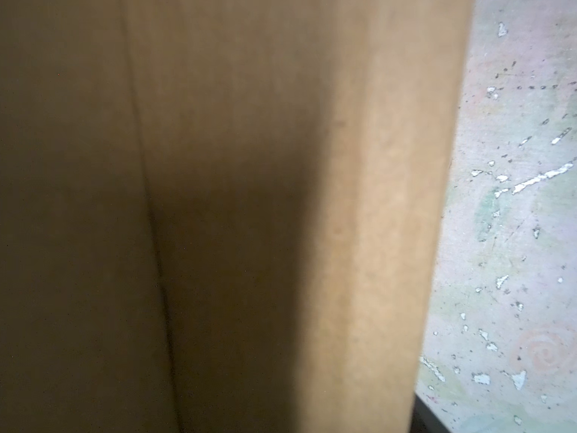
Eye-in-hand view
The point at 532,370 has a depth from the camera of 17 cm.
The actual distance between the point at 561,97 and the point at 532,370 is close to 18 cm.
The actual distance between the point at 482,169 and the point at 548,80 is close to 6 cm.
